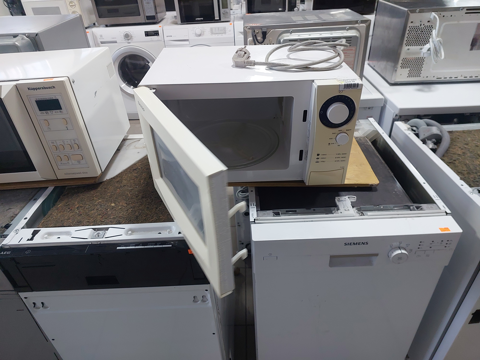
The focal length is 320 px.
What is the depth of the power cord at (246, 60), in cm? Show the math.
Endpoints: (232, 57), (344, 55)
Actual size ~ 26.8 cm
Size in pixels = sqrt((344 - 232)**2 + (57 - 55)**2) = 112 px
Distance = focal length * actual size / size in pixels = 320 * 26.8 / 112 = 76.6 cm
